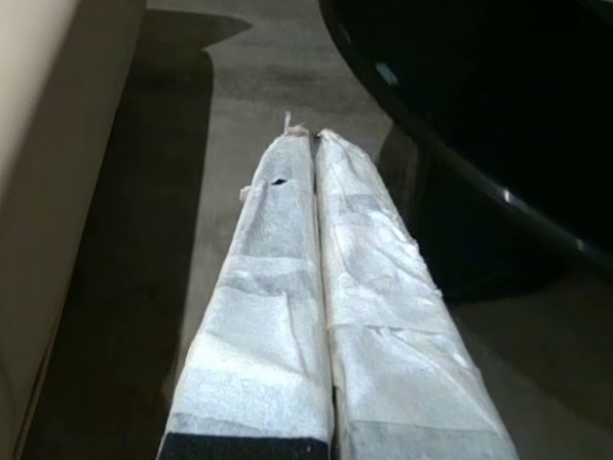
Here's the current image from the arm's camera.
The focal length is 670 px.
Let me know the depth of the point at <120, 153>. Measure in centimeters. 106 centimeters.
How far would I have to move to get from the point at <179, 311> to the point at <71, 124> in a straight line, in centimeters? 34 centimeters.
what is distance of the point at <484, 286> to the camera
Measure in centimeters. 94 centimeters.
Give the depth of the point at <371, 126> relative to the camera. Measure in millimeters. 1196 millimeters.
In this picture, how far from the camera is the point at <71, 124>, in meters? 0.62 meters.
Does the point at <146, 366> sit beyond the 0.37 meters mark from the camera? Yes.
